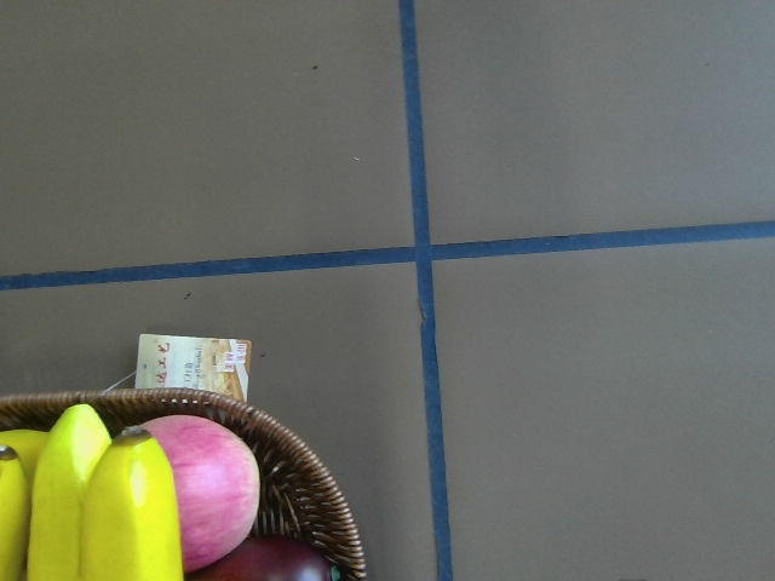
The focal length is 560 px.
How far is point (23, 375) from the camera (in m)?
0.382
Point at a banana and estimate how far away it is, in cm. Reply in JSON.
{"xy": [130, 533], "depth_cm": 24.3}
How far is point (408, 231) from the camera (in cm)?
36.4
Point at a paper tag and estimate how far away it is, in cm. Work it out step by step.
Position in the image: (211, 363)
Edges: (137, 359), (249, 370)
Span in the image = √((249 − 137)² + (370 − 359)²) = 113 px
Real span ≈ 7.3 cm
Depth = focal length × real span ÷ span in the image = 560 × 7.3 ÷ 113 = 36.2 cm
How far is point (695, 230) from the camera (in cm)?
34.9
